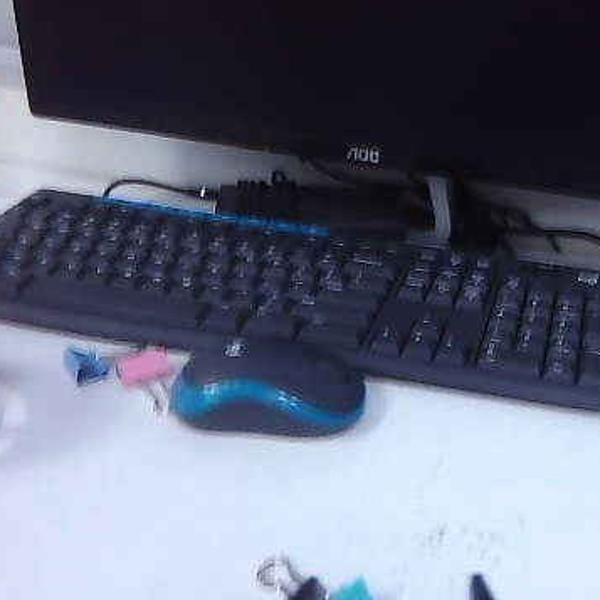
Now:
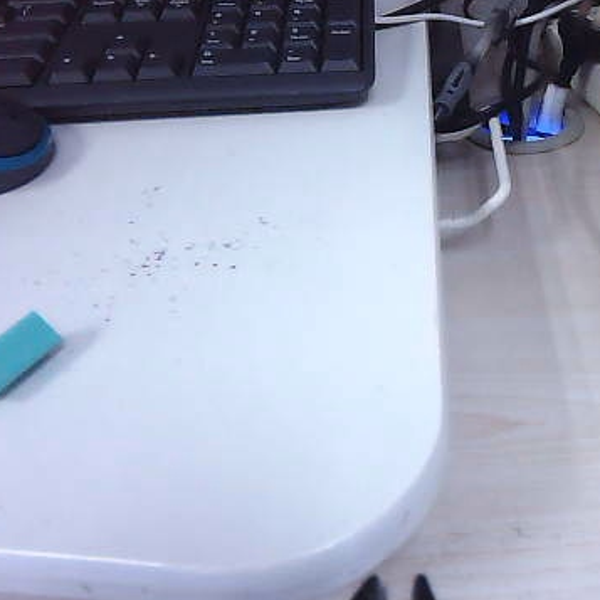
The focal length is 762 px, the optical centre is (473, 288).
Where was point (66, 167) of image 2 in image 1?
[373, 422]
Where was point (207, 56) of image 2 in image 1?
[490, 354]
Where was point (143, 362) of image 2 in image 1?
out of view
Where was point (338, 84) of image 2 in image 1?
[590, 396]
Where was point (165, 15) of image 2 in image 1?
[460, 304]
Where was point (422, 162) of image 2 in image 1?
out of view
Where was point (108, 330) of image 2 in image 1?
[402, 598]
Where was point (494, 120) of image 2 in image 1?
out of view
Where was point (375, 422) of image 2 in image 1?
out of view
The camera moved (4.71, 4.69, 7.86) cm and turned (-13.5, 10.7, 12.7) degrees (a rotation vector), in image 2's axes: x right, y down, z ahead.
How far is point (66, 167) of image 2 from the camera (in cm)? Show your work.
Same point in image 1: (373, 422)
Lens distortion: small
With the camera's turn undone = (373, 422) rotated by (13.5, -10.7, -12.7) degrees = (240, 279)
Parallax in x = 240 - 66 = 174 px
Pixels from centre = 240 - 473 = -233 px
Depth = (focal length * move right - pixels from centre * move ahead) / parallax = (762 * 4.71 - (-233) * 7.86) / 174 = (3589.02 - (-1831.38)) / 174 = 5420.4 / 174 = 31.2 cm
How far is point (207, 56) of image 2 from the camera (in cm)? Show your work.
Same point in image 1: (490, 354)
Lens distortion: small
With the camera's turn undone = (490, 354) rotated by (13.5, -10.7, -12.7) degrees = (341, 185)
Parallax in x = 341 - 207 = 134 px
Pixels from centre = 341 - 473 = -132 px
Depth = (focal length * move right - pixels from centre * move ahead) / parallax = (762 * 4.71 - (-132) * 7.86) / 134 = (3589.02 - (-1037.52)) / 134 = 4626.54 / 134 = 34.5 cm
